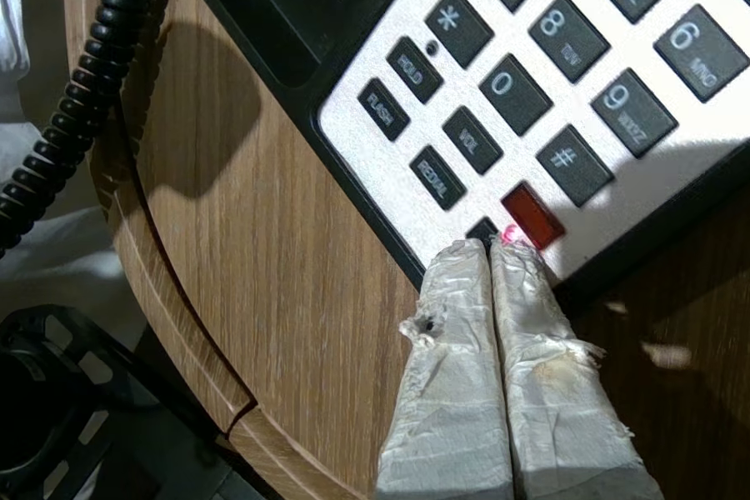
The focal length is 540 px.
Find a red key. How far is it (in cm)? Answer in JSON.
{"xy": [532, 215], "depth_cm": 12.1}
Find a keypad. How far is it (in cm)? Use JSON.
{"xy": [572, 94], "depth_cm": 11.1}
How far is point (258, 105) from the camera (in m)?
0.189
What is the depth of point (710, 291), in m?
0.142
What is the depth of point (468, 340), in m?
0.091
